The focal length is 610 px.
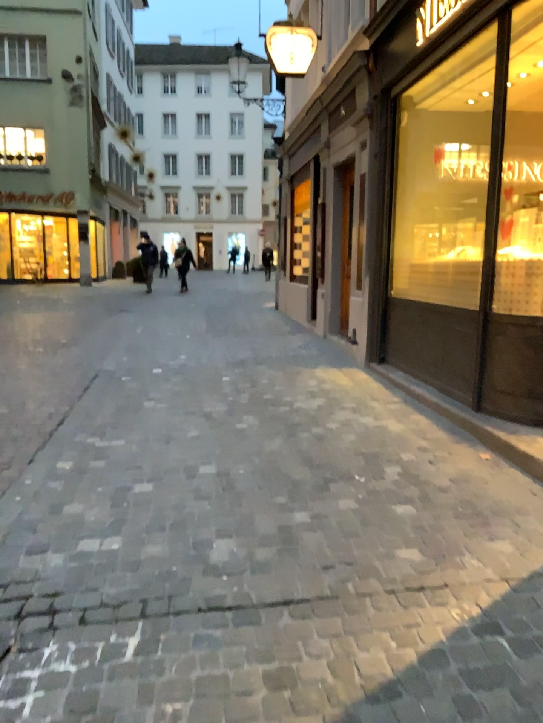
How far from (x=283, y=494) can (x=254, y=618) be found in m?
1.10

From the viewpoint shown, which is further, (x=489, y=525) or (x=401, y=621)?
(x=489, y=525)

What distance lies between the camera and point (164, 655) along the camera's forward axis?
1880 millimetres

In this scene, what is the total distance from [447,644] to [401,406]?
10.0 feet

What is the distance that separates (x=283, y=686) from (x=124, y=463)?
6.95ft

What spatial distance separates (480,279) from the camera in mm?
4441

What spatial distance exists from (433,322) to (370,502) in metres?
2.36

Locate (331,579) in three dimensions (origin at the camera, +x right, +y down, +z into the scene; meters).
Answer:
(0.23, 0.86, 2.32)

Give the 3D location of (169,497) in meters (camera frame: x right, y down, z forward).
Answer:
(-0.52, 0.74, 3.12)

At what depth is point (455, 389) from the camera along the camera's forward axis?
4590 mm

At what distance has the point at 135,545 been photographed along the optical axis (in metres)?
2.61

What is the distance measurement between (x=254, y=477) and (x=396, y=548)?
105cm

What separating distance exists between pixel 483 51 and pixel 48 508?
424cm

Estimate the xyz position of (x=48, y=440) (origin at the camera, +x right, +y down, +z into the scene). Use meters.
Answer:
(-1.50, 0.59, 4.08)

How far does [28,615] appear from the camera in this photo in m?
2.12

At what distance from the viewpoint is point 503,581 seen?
2.28m

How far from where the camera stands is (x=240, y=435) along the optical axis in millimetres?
4148

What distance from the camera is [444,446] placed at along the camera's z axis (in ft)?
12.7

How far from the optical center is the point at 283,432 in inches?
166
